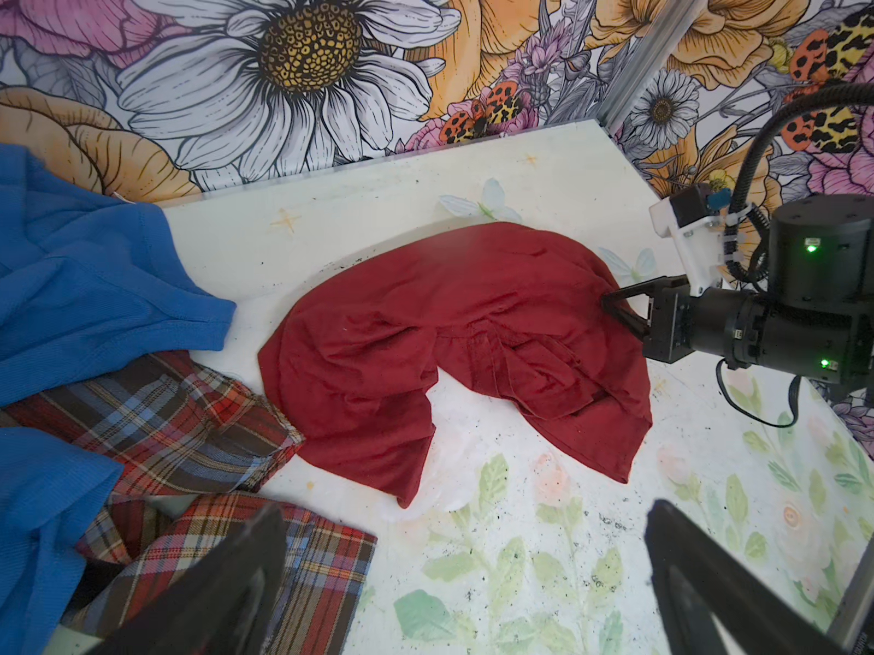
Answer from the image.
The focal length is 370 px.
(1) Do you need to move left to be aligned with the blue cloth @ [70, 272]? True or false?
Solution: True.
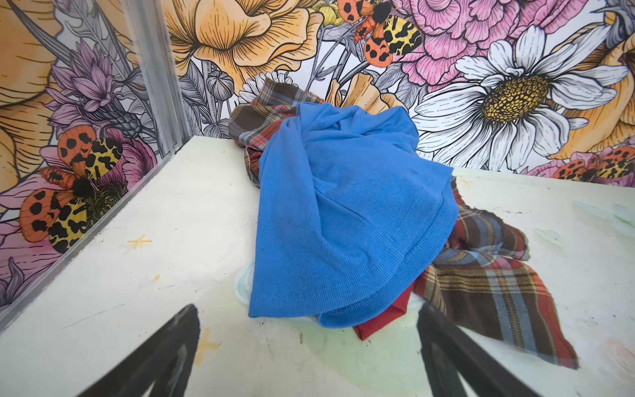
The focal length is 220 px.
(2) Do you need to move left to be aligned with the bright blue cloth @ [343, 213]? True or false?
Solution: False.
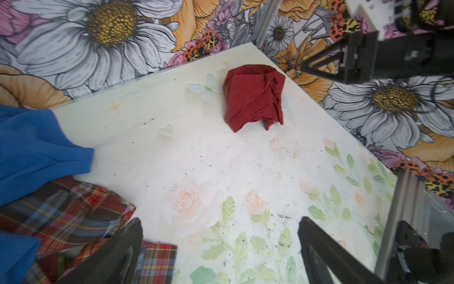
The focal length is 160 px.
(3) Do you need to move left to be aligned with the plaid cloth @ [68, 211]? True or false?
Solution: True.
